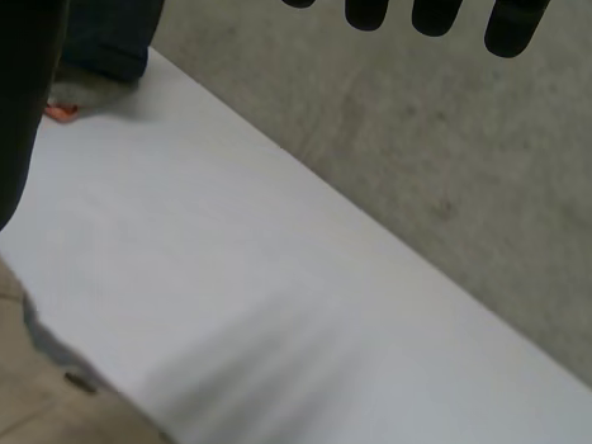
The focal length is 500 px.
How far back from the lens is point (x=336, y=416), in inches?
15.6 in
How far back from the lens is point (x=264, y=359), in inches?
15.8 in
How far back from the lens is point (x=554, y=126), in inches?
23.0 in
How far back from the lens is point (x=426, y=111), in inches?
25.5 in
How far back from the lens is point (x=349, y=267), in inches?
21.9 in
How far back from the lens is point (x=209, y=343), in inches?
15.3 in
